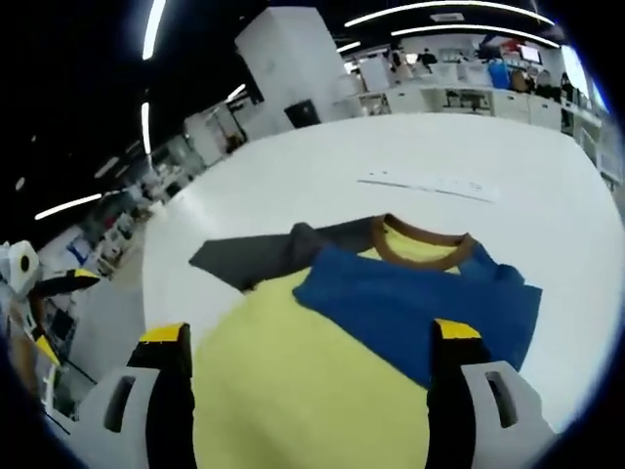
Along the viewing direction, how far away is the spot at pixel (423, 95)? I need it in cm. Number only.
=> 154.1
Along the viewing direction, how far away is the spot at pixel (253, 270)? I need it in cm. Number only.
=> 34.7
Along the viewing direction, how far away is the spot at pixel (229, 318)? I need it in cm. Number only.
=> 27.8
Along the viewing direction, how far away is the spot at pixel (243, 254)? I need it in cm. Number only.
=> 39.5
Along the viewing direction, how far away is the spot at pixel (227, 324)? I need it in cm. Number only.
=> 27.0
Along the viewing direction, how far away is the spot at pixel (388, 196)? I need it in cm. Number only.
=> 35.5
